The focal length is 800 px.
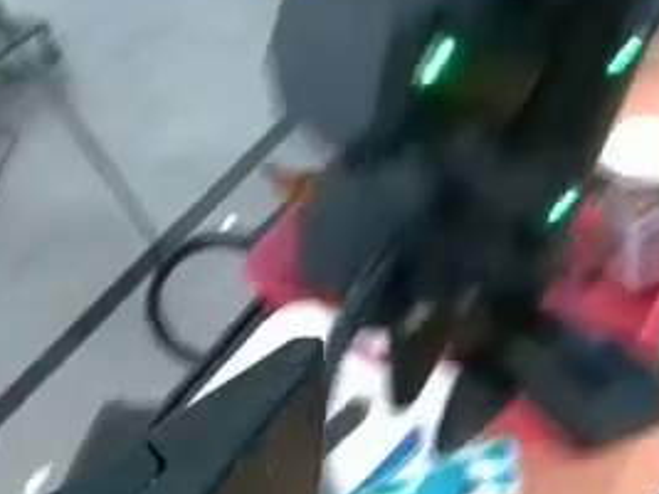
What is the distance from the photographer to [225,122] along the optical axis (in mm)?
2329

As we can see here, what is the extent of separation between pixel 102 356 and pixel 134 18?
1581mm

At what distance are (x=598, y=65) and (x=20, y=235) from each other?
2.172 meters

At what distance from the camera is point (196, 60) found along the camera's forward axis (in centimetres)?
261.9

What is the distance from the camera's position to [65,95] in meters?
2.697

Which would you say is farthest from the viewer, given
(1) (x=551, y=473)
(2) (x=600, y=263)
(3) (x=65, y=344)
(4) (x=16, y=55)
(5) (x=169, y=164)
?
(4) (x=16, y=55)

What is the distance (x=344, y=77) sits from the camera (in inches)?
8.61

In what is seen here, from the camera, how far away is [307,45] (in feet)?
0.757

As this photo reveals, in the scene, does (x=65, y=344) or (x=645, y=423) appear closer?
(x=645, y=423)

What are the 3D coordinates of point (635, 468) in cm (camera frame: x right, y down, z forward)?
(16.6, 11.9, 42.1)

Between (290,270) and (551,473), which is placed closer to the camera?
(551,473)

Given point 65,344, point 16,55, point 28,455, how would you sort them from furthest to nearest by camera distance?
point 16,55, point 65,344, point 28,455

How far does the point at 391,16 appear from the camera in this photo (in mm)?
202

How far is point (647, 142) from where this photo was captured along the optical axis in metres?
0.435

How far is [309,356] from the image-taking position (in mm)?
99

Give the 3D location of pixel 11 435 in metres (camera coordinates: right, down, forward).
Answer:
(-0.651, 0.388, 1.736)

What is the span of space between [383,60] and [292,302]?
313 mm

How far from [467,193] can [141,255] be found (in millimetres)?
1820

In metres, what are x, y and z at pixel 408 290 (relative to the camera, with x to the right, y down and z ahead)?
(0.027, 0.014, 0.262)

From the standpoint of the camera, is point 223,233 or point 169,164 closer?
point 223,233

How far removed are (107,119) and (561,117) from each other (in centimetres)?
241.4

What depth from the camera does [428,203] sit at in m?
0.254

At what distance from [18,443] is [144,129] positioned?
1034 mm
